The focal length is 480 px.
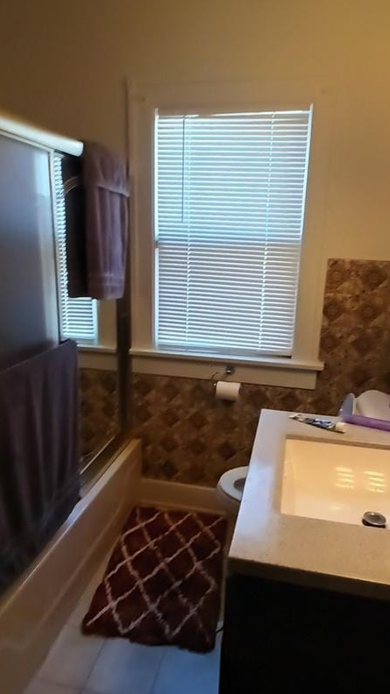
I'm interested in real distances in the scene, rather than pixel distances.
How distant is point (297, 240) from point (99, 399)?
4.17 feet

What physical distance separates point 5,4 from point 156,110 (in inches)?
33.6

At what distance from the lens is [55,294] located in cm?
178

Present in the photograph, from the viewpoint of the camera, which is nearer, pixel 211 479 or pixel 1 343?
pixel 1 343

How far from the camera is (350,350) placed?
2.27 m

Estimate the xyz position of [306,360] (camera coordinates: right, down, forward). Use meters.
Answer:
(0.54, 0.07, 2.33)

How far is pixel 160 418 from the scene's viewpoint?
2569 millimetres

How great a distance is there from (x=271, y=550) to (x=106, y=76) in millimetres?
2205

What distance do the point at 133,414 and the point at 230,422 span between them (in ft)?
1.74

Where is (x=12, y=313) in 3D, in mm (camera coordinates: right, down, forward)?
(-571, -104, 1519)

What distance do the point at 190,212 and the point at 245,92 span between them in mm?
564

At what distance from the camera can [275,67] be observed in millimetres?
2108

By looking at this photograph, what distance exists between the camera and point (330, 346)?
89.8 inches

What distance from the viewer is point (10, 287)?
150 centimetres

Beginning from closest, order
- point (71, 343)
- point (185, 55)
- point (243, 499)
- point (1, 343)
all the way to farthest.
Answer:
point (243, 499)
point (1, 343)
point (71, 343)
point (185, 55)

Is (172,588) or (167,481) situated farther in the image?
(167,481)

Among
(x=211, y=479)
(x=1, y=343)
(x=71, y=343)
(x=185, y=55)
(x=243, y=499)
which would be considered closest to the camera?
(x=243, y=499)

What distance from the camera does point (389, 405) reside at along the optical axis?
1.91 m

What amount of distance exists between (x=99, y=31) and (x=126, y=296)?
3.94 feet

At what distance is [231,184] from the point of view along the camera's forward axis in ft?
7.43

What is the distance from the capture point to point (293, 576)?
0.89m

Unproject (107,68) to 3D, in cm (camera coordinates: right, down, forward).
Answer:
(-40, -128, 227)

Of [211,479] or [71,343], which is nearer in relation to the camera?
[71,343]
